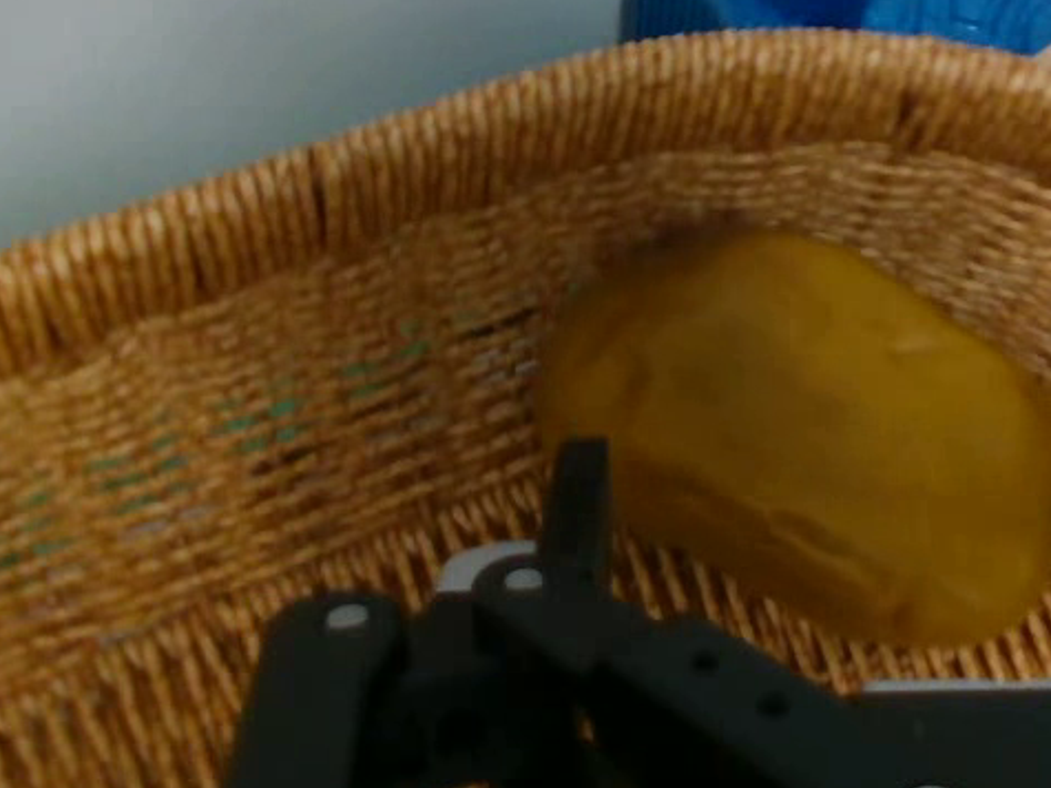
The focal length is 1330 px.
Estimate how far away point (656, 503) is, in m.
0.220
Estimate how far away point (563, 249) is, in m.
0.232
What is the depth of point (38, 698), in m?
0.228
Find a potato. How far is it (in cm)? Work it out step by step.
Position in the image: (824, 439)
Edge pixels: (741, 578), (888, 276)
Apparent size = sqrt((888 - 741)**2 + (578 - 276)**2) = 336 px
Physical size ~ 5.7 cm
Distance = focal length * physical size / apparent size = 1330 * 5.7 / 336 = 22.6 cm
